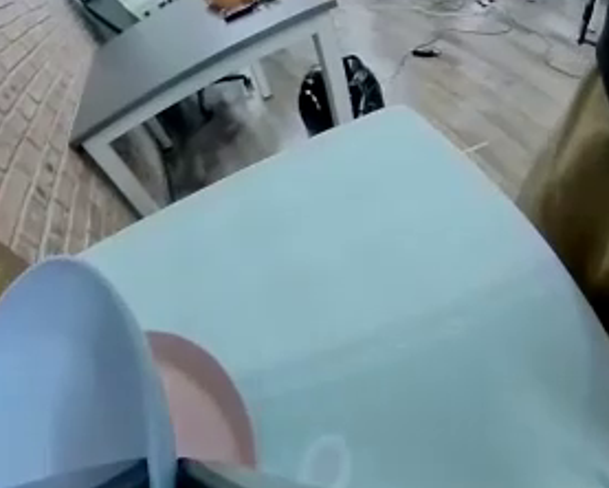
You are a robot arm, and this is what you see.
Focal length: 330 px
The distance from the pink plate at pixel (x=209, y=392) to pixel (x=179, y=58) is 98.3 centimetres.
From where the picture was taken, the pink plate at pixel (x=209, y=392) is about 26.3 centimetres away.
Out of pixel (x=418, y=143) and pixel (x=427, y=302), the one further from the camera is pixel (x=418, y=143).
Pixel (x=161, y=280) is farther from the camera than pixel (x=460, y=346) by 10.5 centimetres.
Of pixel (x=179, y=58) and pixel (x=220, y=108), the more remote from the camera is pixel (x=220, y=108).
As the crow flies, pixel (x=427, y=302) to pixel (x=161, y=280) is 29.0 centimetres.
